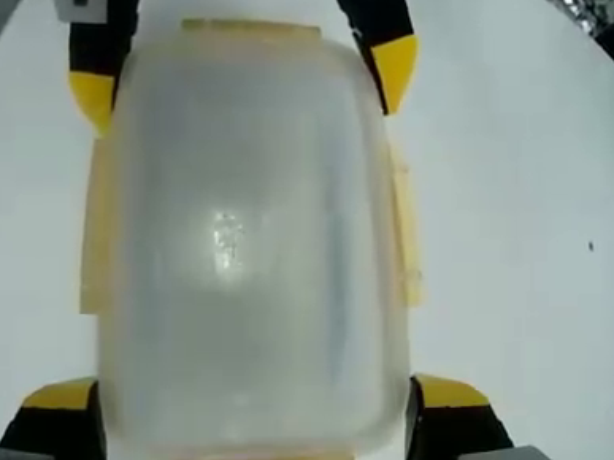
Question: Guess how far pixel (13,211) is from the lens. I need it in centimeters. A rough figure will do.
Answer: Somewhere near 14 cm.

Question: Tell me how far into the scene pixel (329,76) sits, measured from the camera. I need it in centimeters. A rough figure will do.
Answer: That's 14 cm.

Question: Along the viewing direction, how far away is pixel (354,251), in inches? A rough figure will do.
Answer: 5 in, roughly.

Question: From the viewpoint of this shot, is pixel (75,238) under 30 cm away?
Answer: yes

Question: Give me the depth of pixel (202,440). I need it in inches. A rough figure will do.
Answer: The camera is 4 in from pixel (202,440).

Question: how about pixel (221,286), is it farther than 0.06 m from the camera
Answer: yes

